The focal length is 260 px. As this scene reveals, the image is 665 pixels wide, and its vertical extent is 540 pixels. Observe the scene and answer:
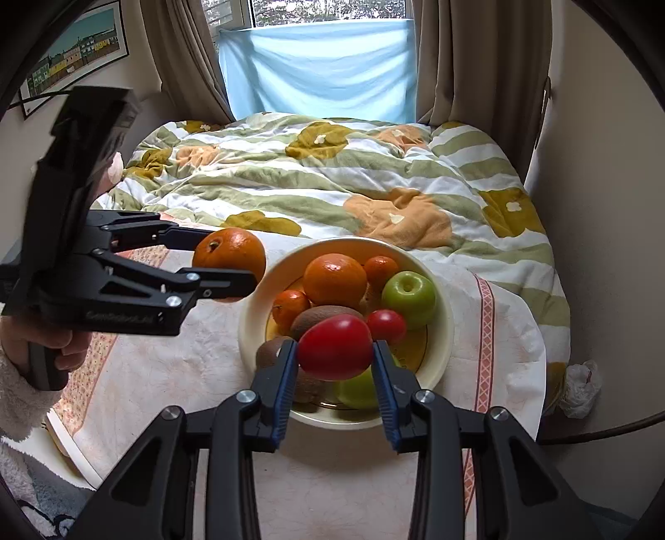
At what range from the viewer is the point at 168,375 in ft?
0.758

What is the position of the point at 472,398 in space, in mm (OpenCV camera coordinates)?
(133, 110, 199)

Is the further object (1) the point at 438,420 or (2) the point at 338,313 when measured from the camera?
(2) the point at 338,313

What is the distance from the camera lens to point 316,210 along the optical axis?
0.629 meters

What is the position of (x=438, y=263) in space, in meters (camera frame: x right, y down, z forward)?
(0.137, -0.026, 0.312)

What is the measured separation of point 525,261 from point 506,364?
36.6 cm

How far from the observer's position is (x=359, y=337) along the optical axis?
10.4 centimetres

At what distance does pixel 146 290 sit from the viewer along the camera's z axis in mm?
96

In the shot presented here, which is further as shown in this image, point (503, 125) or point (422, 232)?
point (503, 125)

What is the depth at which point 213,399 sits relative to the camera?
0.710 ft

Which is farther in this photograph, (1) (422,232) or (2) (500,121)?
(2) (500,121)

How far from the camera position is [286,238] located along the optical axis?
359 millimetres

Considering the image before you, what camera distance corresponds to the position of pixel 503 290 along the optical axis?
0.895 feet

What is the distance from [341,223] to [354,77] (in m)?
1.033

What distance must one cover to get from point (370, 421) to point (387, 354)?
3.96 inches

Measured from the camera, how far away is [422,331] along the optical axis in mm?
237

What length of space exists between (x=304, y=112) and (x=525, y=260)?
136.2 cm
